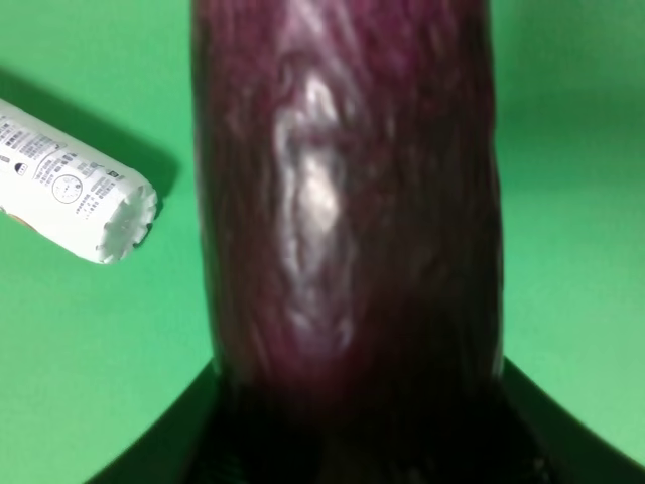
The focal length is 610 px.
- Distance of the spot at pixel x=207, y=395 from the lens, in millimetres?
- 102 millimetres
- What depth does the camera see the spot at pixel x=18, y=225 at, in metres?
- 0.345 metres
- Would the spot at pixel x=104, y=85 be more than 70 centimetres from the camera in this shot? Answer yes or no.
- no
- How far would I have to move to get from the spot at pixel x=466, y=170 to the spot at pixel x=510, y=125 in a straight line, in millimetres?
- 247 millimetres
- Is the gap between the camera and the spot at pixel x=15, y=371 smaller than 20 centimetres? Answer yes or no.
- no
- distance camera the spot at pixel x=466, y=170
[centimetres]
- 8.1 centimetres
